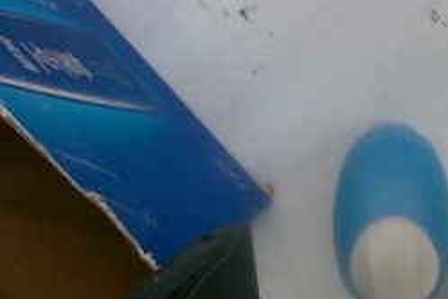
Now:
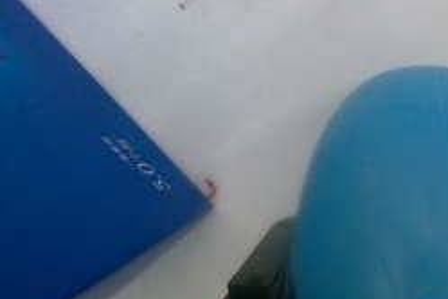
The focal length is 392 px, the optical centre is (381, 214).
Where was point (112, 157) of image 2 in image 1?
[216, 170]
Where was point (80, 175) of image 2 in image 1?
[205, 180]
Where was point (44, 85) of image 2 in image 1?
[179, 127]
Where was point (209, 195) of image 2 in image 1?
[269, 193]
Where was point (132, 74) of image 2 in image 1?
[221, 116]
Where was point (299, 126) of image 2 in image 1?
[329, 147]
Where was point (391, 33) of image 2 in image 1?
[389, 84]
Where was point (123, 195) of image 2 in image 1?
[225, 192]
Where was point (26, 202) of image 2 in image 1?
[188, 194]
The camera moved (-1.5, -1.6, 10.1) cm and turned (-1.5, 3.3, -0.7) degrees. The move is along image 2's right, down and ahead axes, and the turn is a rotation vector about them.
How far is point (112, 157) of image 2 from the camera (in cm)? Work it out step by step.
Same point in image 1: (216, 170)
Lens distortion: small
With the camera's turn undone = (216, 170) rotated by (1.5, -3.3, 0.7) degrees = (189, 156)
Parallax in x = 189 - 112 = 77 px
Pixels from centre = 189 - 381 = -192 px
Depth = (focal length * move right - pixels from centre * move ahead) / parallax = (392 * (-1.5) - (-192) * 10.1) / 77 = (-588 - (-1939.2)) / 77 = 1351.2 / 77 = 17.5 cm
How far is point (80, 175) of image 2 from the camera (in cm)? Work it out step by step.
Same point in image 1: (205, 180)
Lens distortion: too large to triangulate
Depth by eye: about 14.8 cm
